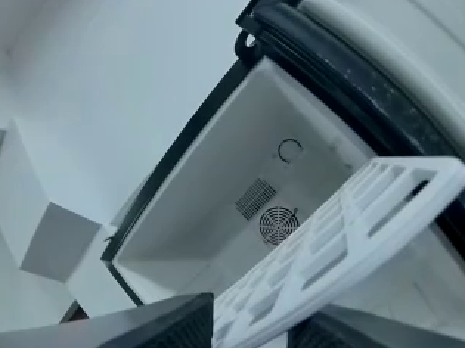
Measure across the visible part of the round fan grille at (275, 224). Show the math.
Real size ≈ 7.6 cm
Edge pixels: (260, 233), (294, 215)
Apparent size = sqrt((294 - 260)^2 + (233 - 215)^2) = 38 px
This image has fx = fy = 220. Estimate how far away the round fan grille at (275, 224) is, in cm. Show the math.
Distance from the camera = focal length * real size / apparent size = 220 * 7.6 / 38 = 44.0 cm
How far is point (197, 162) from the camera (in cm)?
27.0
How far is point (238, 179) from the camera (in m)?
0.446
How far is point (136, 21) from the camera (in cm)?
75.3
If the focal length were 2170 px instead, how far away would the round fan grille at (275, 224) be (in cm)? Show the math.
Distance from the camera = focal length * real size / apparent size = 2170 * 7.6 / 38 = 434.0 cm
